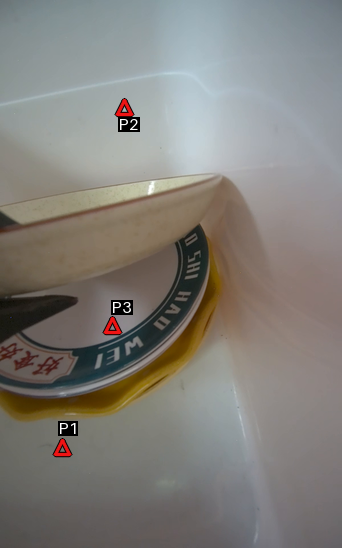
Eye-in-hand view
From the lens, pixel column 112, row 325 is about 0.13 m away.
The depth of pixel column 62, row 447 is 0.14 m.
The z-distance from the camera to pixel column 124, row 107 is 0.17 m.
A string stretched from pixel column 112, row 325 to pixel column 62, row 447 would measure 0.09 m.
